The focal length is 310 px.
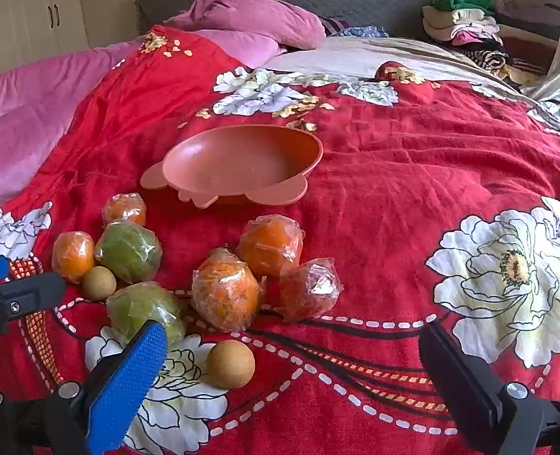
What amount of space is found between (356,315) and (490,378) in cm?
10.1

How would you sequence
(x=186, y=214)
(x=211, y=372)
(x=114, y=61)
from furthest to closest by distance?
(x=114, y=61) → (x=186, y=214) → (x=211, y=372)

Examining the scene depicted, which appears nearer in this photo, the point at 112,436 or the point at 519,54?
the point at 112,436

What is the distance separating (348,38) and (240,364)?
1718 mm

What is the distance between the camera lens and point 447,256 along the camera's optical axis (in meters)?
0.18

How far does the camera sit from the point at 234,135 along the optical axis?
0.33m

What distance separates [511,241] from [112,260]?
0.934 feet

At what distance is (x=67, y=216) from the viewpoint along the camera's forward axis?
0.888 feet

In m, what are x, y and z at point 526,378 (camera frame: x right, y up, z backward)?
(0.128, -0.078, -0.109)

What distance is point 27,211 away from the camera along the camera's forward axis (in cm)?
29.2

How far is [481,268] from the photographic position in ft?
0.55

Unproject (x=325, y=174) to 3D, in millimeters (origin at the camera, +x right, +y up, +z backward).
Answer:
(40, 48, -275)

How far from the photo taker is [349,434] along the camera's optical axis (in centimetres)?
11.8

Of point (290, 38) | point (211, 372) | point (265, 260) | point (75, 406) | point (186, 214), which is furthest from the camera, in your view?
point (290, 38)

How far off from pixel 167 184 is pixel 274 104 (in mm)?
247

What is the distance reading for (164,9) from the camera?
177.0cm

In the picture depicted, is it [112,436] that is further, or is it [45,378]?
[45,378]

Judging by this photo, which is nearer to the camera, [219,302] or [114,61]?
[219,302]

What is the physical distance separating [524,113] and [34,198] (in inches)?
30.71

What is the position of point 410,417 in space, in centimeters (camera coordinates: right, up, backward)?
(6.1, -9.0, -11.8)

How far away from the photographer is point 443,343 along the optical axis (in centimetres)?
8.2

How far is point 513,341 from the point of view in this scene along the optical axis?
12.6 cm

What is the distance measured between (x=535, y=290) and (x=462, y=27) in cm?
172.8
